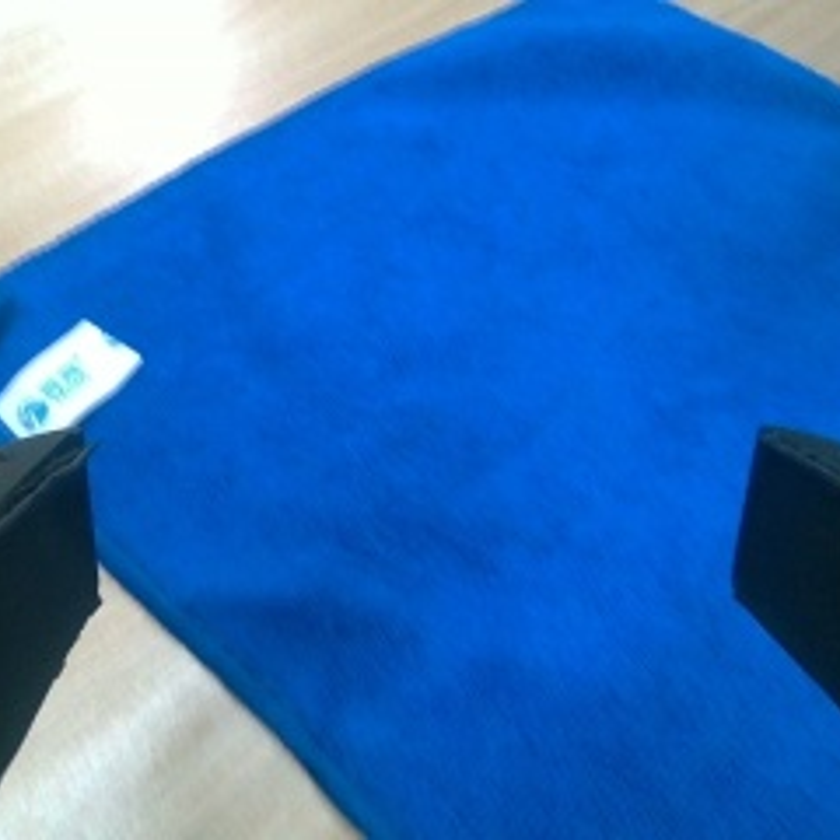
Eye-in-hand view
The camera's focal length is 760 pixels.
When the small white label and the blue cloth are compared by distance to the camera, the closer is the small white label.
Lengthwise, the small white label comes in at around 3.4 centimetres.
